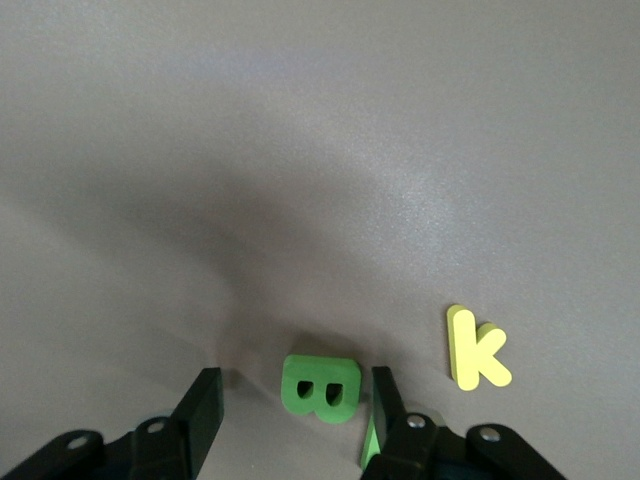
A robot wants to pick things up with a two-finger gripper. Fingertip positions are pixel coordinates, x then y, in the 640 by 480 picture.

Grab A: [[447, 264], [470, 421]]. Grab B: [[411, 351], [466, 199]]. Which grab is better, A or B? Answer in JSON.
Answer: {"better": "A", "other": "misses"}

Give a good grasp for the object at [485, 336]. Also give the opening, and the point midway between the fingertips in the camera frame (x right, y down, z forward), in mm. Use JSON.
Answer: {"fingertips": [[420, 354], [526, 331]], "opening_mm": 44, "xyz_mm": [61, 41, 156]}

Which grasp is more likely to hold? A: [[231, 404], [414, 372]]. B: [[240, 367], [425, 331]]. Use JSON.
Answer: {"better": "A", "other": "slips"}

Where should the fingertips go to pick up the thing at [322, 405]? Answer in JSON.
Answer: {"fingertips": [[317, 439], [324, 330]]}

